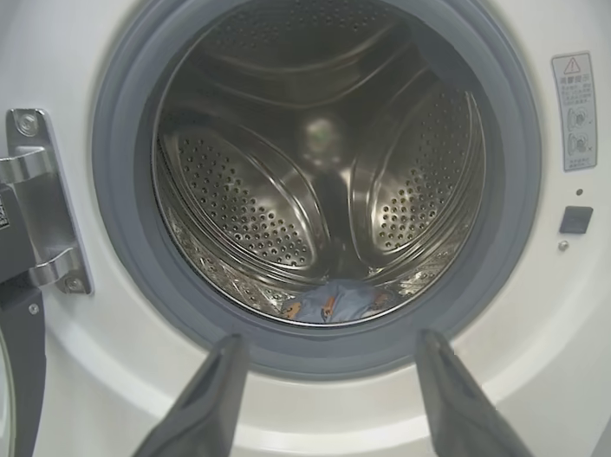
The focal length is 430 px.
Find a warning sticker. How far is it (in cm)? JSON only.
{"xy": [572, 69], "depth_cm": 28.0}
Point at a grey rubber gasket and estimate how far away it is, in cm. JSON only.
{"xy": [302, 353], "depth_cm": 39.3}
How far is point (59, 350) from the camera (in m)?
0.34
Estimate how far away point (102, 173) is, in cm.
29.0
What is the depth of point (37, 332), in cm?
29.2
